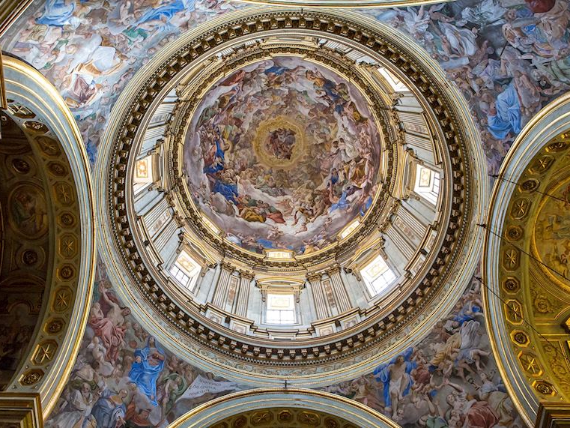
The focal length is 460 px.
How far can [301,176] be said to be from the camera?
3189cm

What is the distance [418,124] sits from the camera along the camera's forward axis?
2023 centimetres

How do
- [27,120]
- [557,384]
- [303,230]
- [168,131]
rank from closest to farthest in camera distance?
[27,120] → [557,384] → [168,131] → [303,230]

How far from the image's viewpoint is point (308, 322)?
21.3 m

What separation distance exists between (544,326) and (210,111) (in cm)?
2006

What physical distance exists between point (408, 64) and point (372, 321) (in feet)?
32.6

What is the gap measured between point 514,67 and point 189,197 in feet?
57.7

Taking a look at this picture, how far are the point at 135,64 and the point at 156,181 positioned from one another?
27.6ft

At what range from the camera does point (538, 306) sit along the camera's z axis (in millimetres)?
16131

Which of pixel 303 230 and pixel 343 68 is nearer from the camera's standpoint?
pixel 343 68

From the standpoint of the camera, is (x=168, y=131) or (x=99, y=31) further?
(x=168, y=131)

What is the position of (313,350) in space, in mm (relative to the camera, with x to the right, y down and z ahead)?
(1139, 5458, 18503)

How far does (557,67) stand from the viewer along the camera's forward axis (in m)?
12.1

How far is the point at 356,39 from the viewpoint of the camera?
1538 centimetres

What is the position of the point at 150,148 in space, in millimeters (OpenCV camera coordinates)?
(-6088, -2976, 20844)

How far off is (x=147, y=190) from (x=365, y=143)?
13.3m

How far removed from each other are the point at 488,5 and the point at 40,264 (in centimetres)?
1554

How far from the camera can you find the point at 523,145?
1396 cm

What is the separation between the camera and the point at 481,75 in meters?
14.1

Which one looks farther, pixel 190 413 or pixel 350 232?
pixel 350 232

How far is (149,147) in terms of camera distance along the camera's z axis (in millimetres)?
20719

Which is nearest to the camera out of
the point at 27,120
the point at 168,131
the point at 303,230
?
the point at 27,120

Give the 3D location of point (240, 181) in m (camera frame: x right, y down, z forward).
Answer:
(-2.99, -2.19, 30.68)
